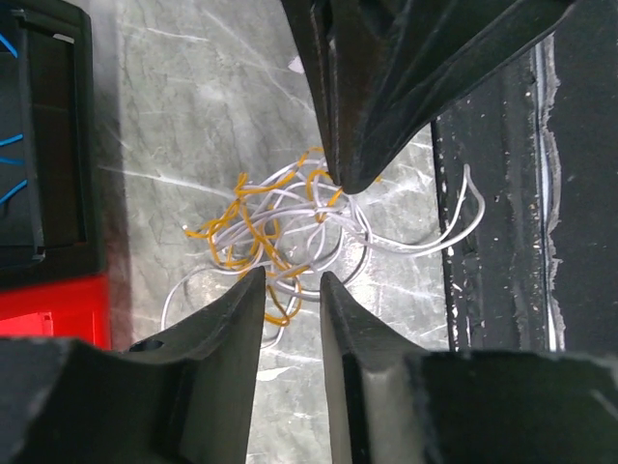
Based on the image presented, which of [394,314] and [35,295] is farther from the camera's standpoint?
[394,314]

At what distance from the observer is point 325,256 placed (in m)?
0.221

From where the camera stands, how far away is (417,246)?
0.739 feet

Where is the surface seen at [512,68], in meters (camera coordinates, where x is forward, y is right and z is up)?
(0.217, 0.119, 0.096)

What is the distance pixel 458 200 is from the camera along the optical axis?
8.84 inches

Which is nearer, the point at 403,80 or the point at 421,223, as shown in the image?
the point at 403,80

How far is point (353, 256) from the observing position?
0.222 m

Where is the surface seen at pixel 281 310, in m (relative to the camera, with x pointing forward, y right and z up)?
(0.221, -0.015, -0.045)

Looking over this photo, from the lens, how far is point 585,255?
0.234m

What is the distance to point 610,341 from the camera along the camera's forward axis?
243 millimetres

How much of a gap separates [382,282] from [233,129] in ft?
0.405

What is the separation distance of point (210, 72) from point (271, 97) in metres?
0.035

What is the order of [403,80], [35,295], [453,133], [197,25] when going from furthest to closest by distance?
[453,133]
[197,25]
[35,295]
[403,80]

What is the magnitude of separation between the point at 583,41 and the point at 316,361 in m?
0.245

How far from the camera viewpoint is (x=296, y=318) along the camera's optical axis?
0.732 feet

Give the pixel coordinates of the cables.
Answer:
(280, 237)

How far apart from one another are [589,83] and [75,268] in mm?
296

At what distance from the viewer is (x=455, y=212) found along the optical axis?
0.739 feet
